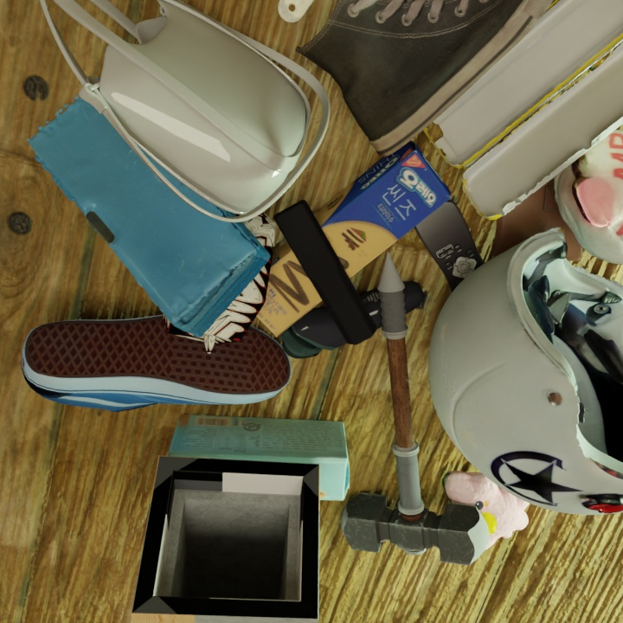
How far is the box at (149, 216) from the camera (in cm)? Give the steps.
Edges: (57, 113), (232, 301)
Physical size ≈ 20.4 cm
Size in pixels = √((232 - 57)² + (301 - 113)²) = 257 px
Focal length ≈ 790 px
Distance = focal length × physical size / size in pixels = 790 × 20.4 / 257 = 62.7 cm
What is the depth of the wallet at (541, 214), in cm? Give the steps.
Edges: (490, 253), (582, 253)
Physical size ≈ 8.5 cm
Size in pixels = 582 - 490 = 92 px
Distance = focal length × physical size / size in pixels = 790 × 8.5 / 92 = 73.0 cm
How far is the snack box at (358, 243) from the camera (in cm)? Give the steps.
Edges: (257, 317), (434, 172)
Physical size ≈ 20.8 cm
Size in pixels = √((434 - 257)² + (317 - 172)²) = 229 px
Distance = focal length × physical size / size in pixels = 790 × 20.8 / 229 = 71.8 cm
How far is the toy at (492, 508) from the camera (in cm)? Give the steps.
Edges: (455, 471), (508, 537)
Physical size ≈ 9.0 cm
Size in pixels = √((508 - 455)² + (537 - 471)²) = 85 px
Distance = focal length × physical size / size in pixels = 790 × 9.0 / 85 = 83.6 cm
